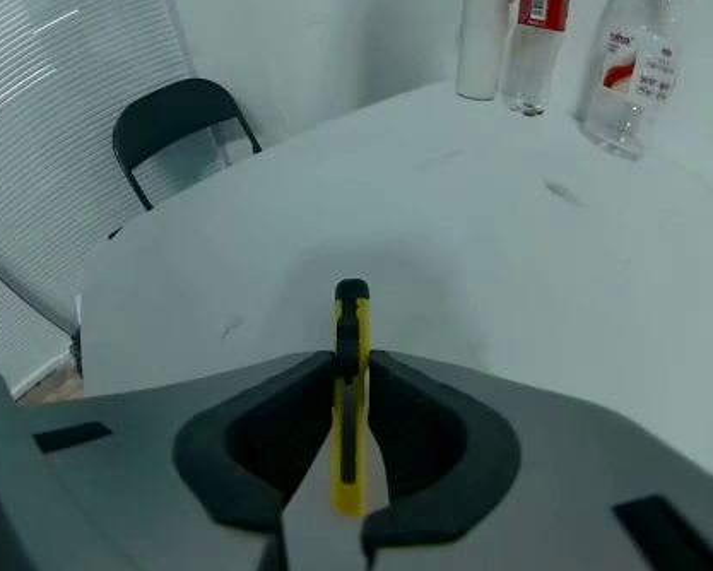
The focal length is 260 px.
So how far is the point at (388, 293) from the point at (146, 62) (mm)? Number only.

1092

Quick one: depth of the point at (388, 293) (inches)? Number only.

6.9

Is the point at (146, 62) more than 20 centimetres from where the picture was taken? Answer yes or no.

Yes

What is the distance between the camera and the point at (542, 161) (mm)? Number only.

222

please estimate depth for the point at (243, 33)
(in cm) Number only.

57.9

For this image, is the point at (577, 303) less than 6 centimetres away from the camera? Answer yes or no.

No

